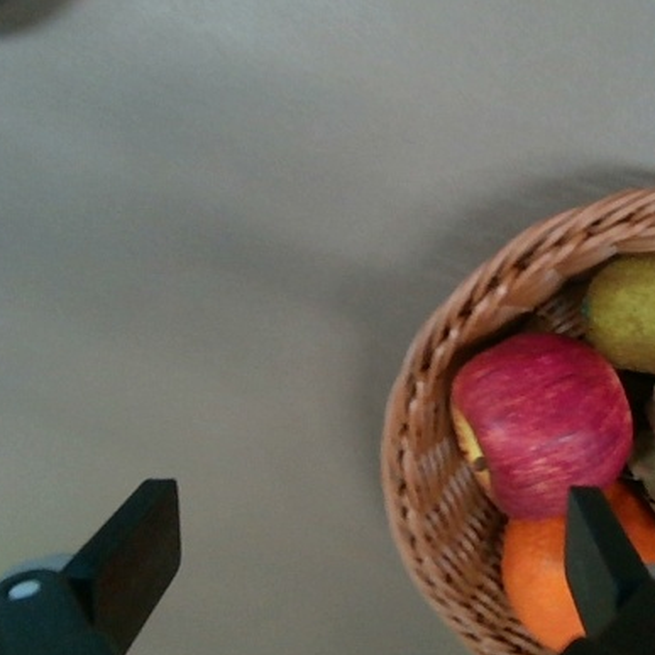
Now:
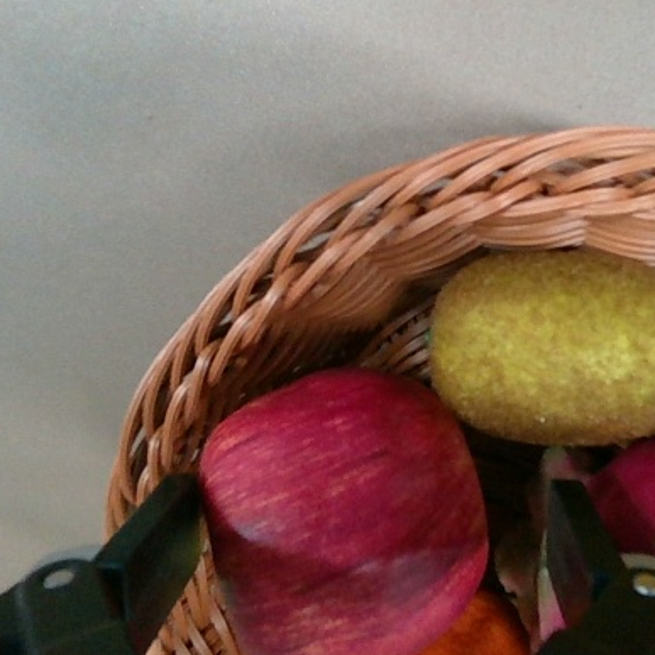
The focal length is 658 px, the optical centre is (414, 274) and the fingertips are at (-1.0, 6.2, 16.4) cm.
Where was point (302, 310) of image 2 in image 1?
[515, 297]
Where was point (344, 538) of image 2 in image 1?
[558, 420]
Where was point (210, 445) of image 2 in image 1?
[467, 377]
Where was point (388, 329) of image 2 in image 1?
[541, 310]
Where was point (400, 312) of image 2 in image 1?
[550, 299]
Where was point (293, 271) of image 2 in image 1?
[513, 274]
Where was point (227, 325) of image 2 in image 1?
[470, 308]
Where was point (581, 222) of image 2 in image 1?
out of view
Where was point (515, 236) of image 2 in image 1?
[639, 246]
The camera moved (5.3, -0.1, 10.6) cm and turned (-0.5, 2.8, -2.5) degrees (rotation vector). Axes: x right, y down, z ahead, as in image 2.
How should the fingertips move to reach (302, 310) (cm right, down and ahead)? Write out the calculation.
In image 1: (515, 297)
Lens distortion: small
Corrected for the turn = (515, 297) rotated by (0.5, -2.8, 2.5) degrees = (481, 295)
Shift in x = 481 - 302 = 179 px
Pixels from centre = 481 - 414 = 67 px
Depth = (focal length * move right - pixels from centre * move ahead) / shift = (658 * 5.3 - 67 * 10.6) / 179 = (3487.4 - 710.2) / 179 = 2777.2 / 179 = 15.5 cm
Right of the camera = (x - centre x) * depth / focal length = (302 - 414) * 15.5 / 658 = -2.6 cm
Down from the camera = (y - centre y) * depth / focal length = (310 - 274) * 15.5 / 658 = 0.8 cm
Offset = (right, down, depth) - fingertips = (-2.6, 0.8, 15.5) - (-1.0, 6.2, 16.4) = (-1.6, -5.4, -0.9) cm
Between the fingers? no
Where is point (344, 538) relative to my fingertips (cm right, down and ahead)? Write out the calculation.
In image 1: (558, 420)
Lens distortion: small
Corrected for the turn = (558, 420) rotated by (0.5, -2.8, 2.5) degrees = (518, 418)
Shift in x = 518 - 344 = 174 px
Pixels from centre = 518 - 414 = 104 px
Depth = (focal length * move right - pixels from centre * move ahead) / shift = (658 * 5.3 - 104 * 10.6) / 174 = (3487.4 - 1102.4) / 174 = 2385 / 174 = 13.7 cm
Right of the camera = (x - centre x) * depth / focal length = (344 - 414) * 13.7 / 658 = -1.5 cm
Down from the camera = (y - centre y) * depth / focal length = (538 - 274) * 13.7 / 658 = 5.5 cm
Offset = (right, down, depth) - fingertips = (-1.5, 5.5, 13.7) - (-1.0, 6.2, 16.4) = (-0.5, -0.7, -2.7) cm
Between the fingers? maybe
